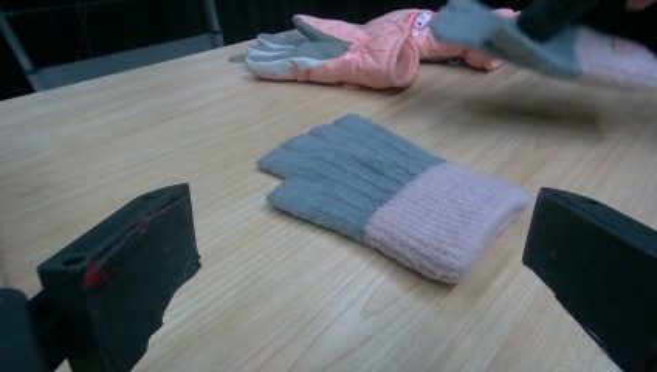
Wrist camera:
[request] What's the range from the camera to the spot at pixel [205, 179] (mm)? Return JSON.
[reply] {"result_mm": 234}
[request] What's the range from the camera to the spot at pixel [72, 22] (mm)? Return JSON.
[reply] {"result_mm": 1179}
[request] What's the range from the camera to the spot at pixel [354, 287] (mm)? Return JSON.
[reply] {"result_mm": 155}
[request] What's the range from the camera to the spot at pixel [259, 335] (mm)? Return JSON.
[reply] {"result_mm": 139}
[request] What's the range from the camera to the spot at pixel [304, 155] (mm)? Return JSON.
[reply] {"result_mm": 233}
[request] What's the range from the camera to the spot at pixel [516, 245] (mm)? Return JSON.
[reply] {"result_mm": 170}
